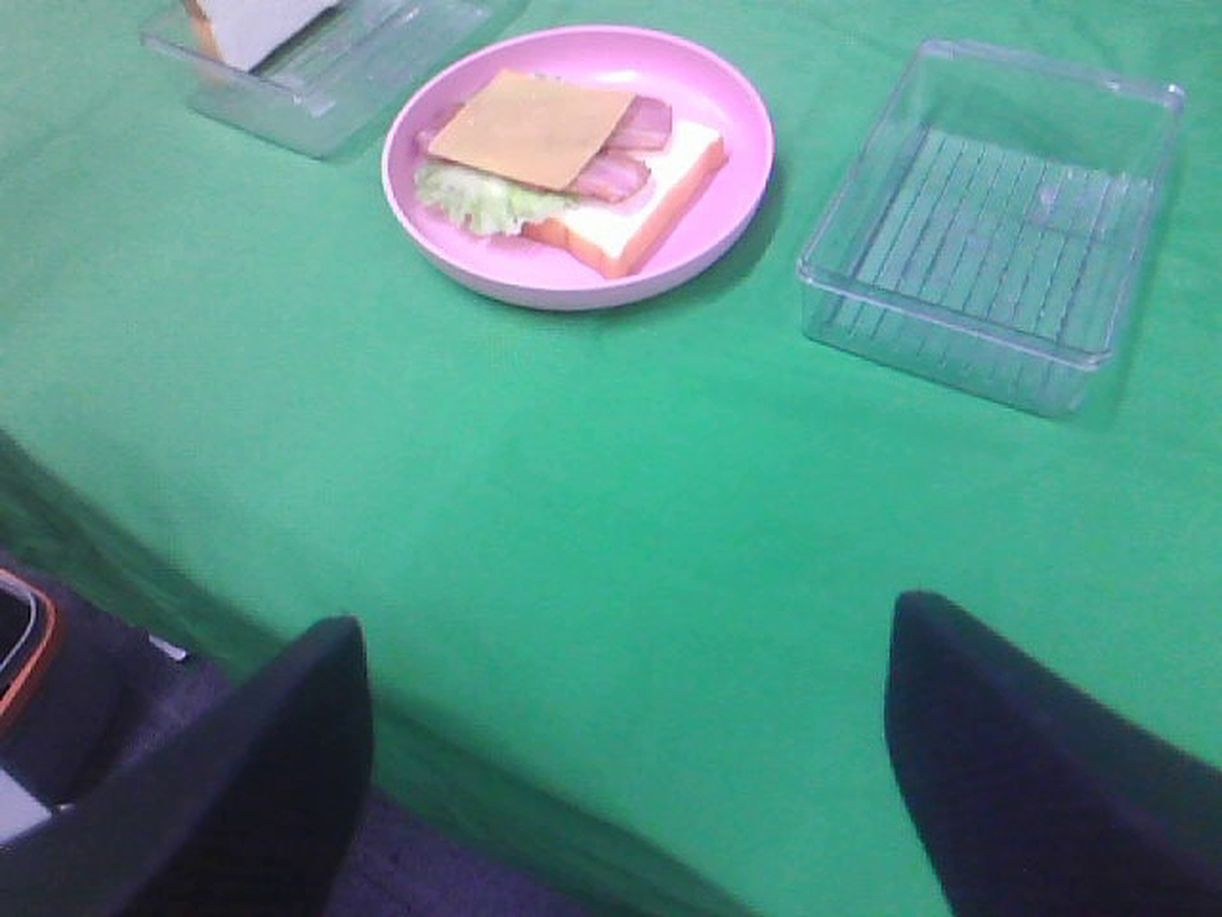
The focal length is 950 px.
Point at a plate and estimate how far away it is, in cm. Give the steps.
Pixel: (524, 272)
Edges: (387, 200), (771, 136)
Size in the image = sqrt((771 - 387)**2 + (200 - 136)**2) = 389 px
Actual size ~ 19.9 cm
Distance = focal length * actual size / size in the image = 950 * 19.9 / 389 = 48.6 cm
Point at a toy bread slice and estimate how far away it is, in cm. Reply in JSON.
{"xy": [239, 33], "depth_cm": 58.8}
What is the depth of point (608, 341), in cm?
45.9
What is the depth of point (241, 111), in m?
0.57
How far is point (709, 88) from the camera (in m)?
0.54
